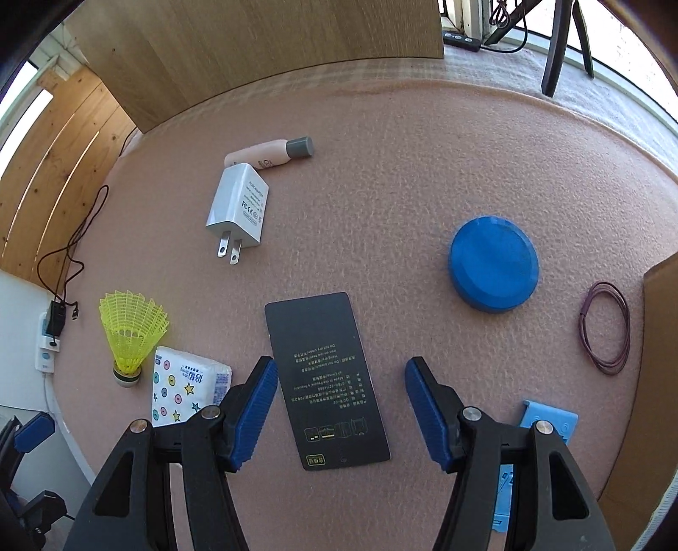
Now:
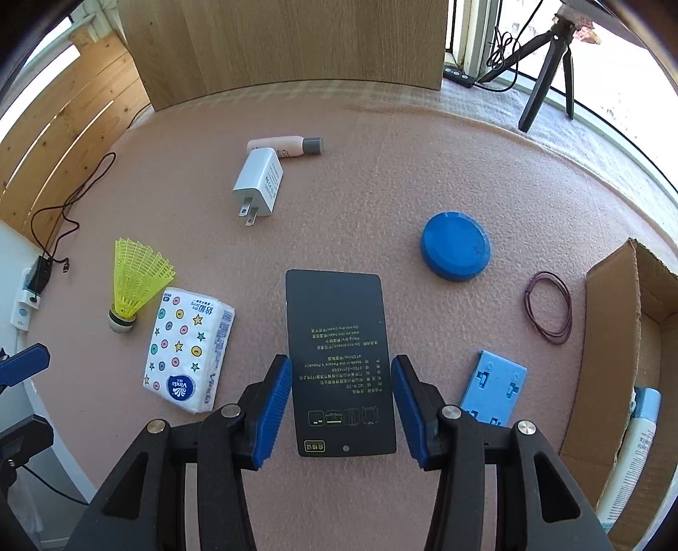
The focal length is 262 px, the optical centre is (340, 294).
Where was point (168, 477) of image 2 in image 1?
on the gripper
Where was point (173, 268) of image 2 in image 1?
[167, 316]
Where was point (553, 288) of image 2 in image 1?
[610, 302]
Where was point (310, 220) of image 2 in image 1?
[305, 246]
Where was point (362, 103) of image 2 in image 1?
[354, 86]
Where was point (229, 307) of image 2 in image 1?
[224, 366]
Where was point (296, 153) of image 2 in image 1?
[282, 161]
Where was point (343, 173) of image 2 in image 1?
[341, 177]
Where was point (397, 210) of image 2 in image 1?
[413, 219]
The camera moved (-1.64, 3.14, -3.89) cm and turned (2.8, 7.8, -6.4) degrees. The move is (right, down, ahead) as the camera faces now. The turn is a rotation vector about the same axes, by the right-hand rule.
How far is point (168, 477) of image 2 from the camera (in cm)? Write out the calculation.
Match in image 1: it moves with the camera, so can't triangulate
Depth by eye ≈ 4.8 cm
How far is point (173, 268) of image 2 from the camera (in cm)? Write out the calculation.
Match in image 1: (167, 316)
Lens distortion: too large to triangulate
Depth by eye ≈ 19.4 cm
